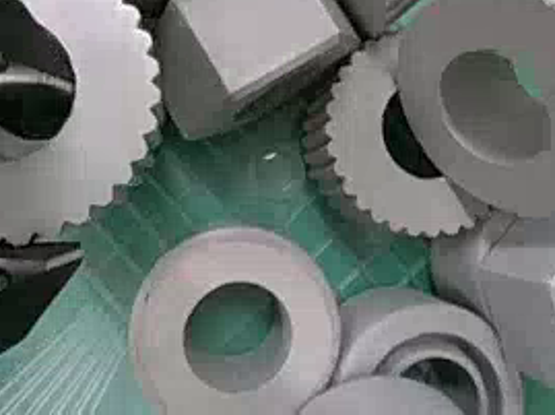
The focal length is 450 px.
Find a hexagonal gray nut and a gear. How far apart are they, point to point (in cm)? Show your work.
Hexagonal gray nut: at (254, 32), depth ≈ 17.5 cm
Gear: at (411, 203), depth ≈ 21.8 cm
Gap in the image plane ≈ 10.4 cm
Depth gap = 21.8 − 17.5 = 4.3 cm
Total distance = √(gap in the image plane² + depth gap²) = √(10.4² + 4.3²) = 11.3 cm
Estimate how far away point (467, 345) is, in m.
0.220
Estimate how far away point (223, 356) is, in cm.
25.2
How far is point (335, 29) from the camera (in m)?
0.178
